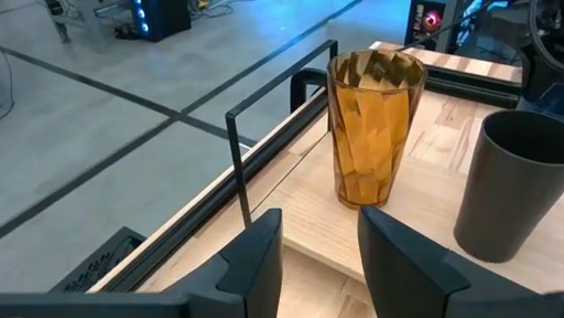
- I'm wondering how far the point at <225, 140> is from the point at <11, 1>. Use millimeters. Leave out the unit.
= 4135
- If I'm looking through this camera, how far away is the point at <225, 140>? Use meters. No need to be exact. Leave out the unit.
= 2.01
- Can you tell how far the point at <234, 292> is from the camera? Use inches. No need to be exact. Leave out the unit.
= 2
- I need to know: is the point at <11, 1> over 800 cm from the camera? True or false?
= false
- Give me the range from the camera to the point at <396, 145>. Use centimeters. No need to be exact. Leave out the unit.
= 33
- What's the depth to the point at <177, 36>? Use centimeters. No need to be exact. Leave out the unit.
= 330
